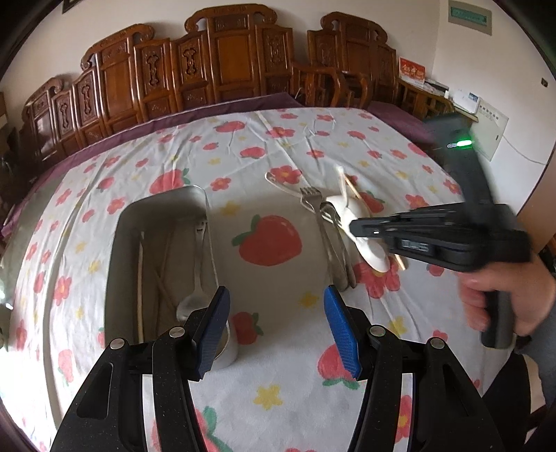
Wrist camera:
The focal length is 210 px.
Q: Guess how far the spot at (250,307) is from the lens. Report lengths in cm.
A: 21.0
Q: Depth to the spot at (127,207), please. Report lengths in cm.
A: 22.5
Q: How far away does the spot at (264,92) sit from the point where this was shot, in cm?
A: 103.0
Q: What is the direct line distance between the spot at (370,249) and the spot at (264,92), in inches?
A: 46.2
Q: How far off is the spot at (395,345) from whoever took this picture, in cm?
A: 6.4
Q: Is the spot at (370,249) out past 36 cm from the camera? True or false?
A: False
